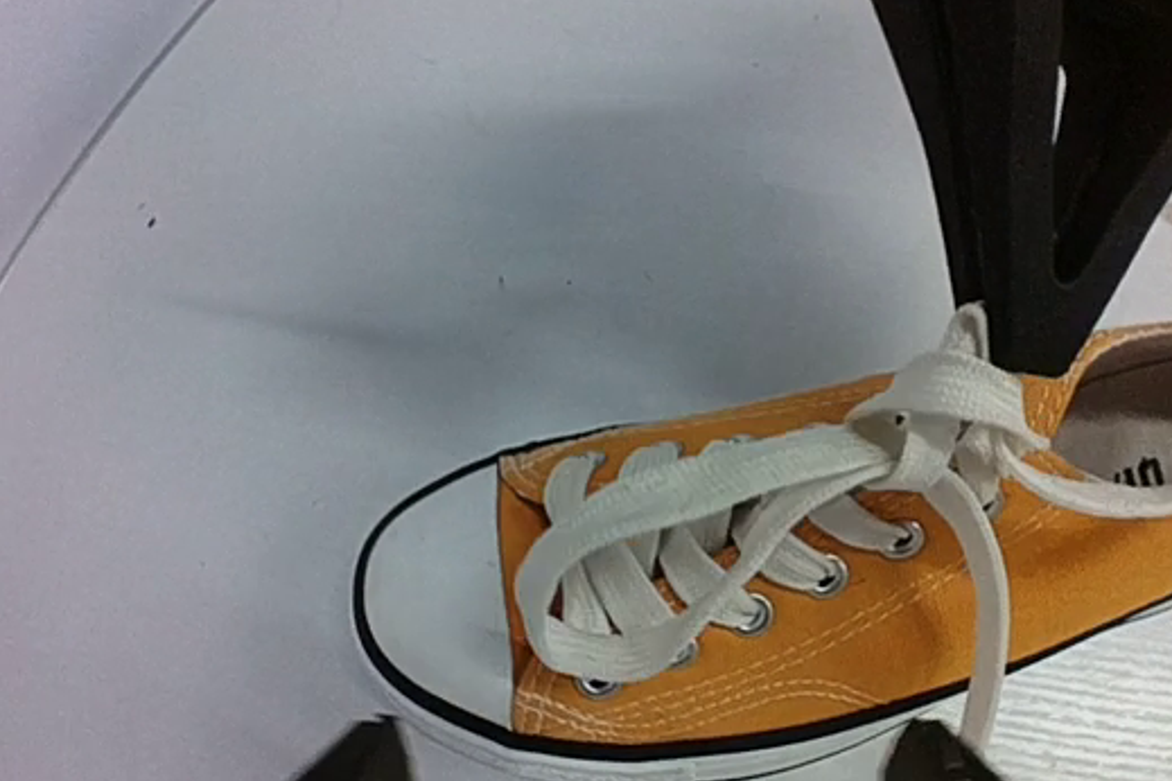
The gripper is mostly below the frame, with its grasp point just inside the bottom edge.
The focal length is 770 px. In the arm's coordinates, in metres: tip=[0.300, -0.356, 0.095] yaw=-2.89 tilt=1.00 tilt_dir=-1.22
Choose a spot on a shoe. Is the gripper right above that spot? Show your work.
Shoe: at (726, 597)
Spot straight below the gripper: (711, 772)
Offset right in the image ≈ 0.006 m
Offset up in the image ≈ 0.032 m
Image right, in the arm's axes = (cos(yaw), sin(yaw)) = (cos(-2.89), sin(-2.89)) = (-0.969, -0.249)
Image up, in the arm's axes = (-sin(yaw), cos(yaw)) = (0.249, -0.969)
Move = offset right × image right + offset up × image up = 0.006 × (-0.969, -0.249) + 0.032 × (0.249, -0.969) = (0.002, -0.033) m
Goal = tip + move = (0.300, -0.356) + (0.002, -0.033) = (0.302, -0.389) m
Length of the move = √(0.002² + (-0.033)²) = 0.033 m
Lined up (within 0.02 m)? 0.033 ≥ 0.02, so no
